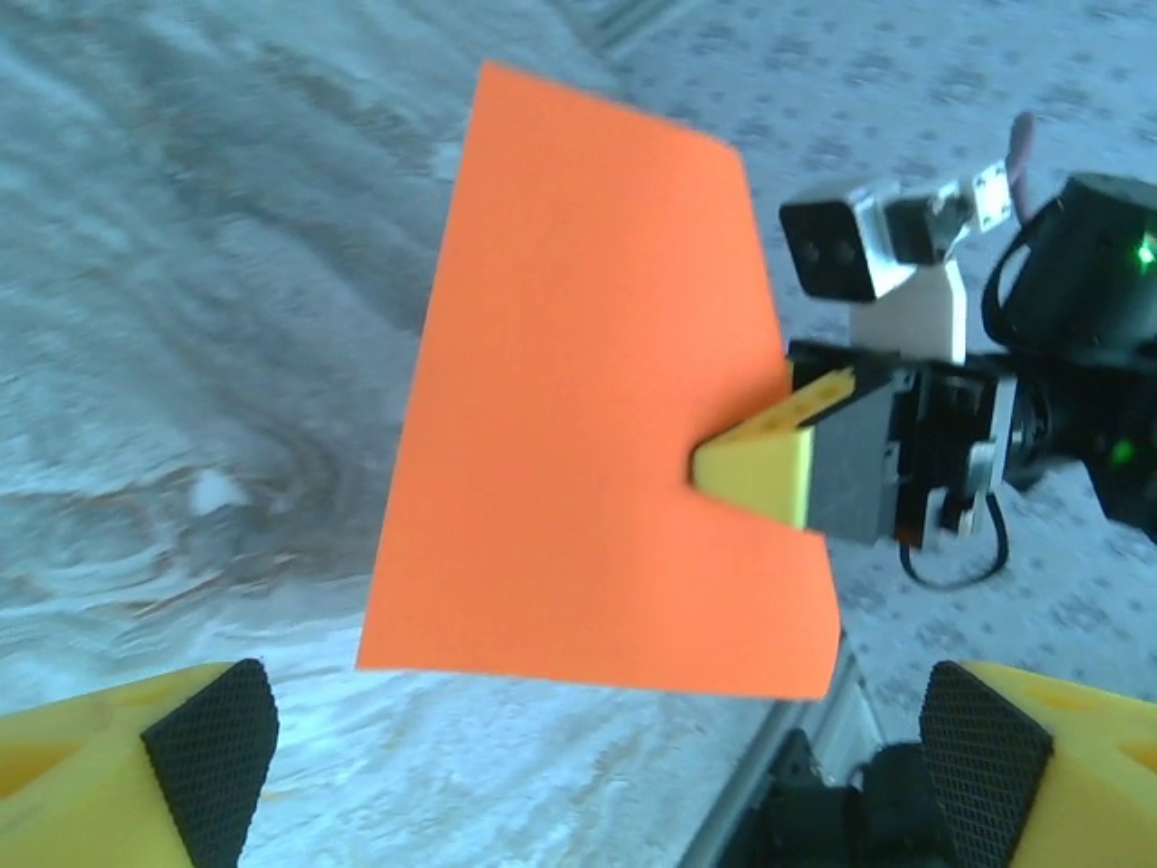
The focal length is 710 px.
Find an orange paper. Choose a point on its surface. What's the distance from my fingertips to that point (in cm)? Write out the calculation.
Where the fingertips would meet: at (597, 702), depth: about 9.3 cm
Orange paper: at (601, 339), depth: about 22.7 cm
Ahead = object depth - fingertip depth = 22.7 - 9.3 = 13.4 cm
Right of the fingertips: about 0.3 cm
Down from the fingertips: about -6.6 cm
Distance = sqrt(ahead^2 + right^2 + down^2) = sqrt(13.4^2 + 0.3^2 + (-6.6)^2) = 14.9 cm
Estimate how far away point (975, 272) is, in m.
0.68
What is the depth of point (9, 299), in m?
0.24
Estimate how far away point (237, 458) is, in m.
0.29
